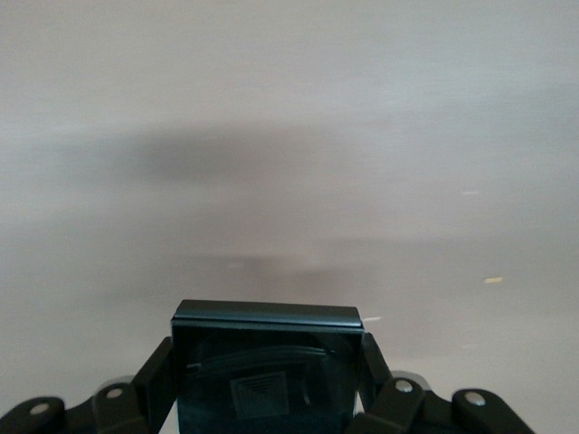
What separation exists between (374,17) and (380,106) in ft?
0.159

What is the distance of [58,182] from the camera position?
0.224 m

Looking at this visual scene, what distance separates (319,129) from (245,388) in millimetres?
146

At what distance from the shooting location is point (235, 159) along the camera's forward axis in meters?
0.218

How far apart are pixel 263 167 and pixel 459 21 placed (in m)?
0.139

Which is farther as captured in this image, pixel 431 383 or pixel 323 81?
pixel 431 383

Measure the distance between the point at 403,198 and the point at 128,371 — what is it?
0.233 m

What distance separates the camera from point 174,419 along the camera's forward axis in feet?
0.865

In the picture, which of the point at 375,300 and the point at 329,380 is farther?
the point at 375,300

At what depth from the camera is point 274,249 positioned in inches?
9.10

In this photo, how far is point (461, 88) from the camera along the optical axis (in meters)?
0.204

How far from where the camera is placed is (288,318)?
132mm

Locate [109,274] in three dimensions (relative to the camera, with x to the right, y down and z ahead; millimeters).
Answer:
(-125, 38, 239)

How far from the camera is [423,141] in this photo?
212 millimetres

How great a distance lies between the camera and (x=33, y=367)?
0.848 ft

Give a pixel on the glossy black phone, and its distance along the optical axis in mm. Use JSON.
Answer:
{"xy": [267, 379], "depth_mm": 134}

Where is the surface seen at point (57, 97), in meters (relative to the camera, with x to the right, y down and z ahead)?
(-0.143, -0.074, 0.211)

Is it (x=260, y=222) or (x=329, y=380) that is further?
(x=260, y=222)
